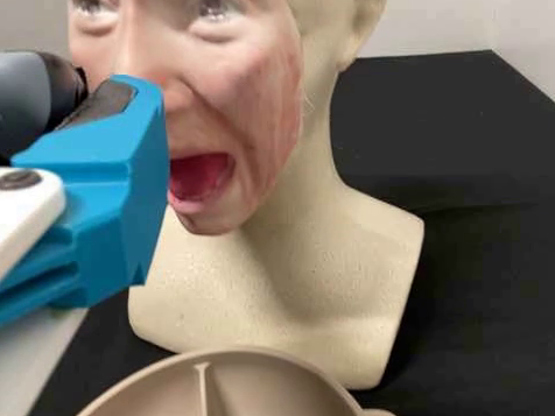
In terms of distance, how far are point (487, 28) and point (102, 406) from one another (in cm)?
81.4

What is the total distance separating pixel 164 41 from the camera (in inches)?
8.35

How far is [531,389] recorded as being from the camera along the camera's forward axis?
0.31 metres

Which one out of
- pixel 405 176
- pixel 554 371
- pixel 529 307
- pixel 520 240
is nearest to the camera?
pixel 554 371

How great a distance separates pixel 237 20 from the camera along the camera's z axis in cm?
20.8

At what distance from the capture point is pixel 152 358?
38.3cm

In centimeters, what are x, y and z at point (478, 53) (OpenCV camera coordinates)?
(34.8, -26.9, 83.2)

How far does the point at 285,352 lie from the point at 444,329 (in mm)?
119

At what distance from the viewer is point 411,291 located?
1.295ft

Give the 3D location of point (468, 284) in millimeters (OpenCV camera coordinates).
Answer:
(152, 61, 392)

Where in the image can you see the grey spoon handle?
(6, 99)

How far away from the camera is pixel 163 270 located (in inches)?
15.27

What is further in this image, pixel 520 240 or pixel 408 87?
pixel 408 87

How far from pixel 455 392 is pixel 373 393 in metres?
0.05

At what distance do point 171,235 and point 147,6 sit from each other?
21.6cm

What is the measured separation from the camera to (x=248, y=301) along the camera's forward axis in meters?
0.35

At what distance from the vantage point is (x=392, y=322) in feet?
1.07

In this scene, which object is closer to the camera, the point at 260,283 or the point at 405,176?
the point at 260,283
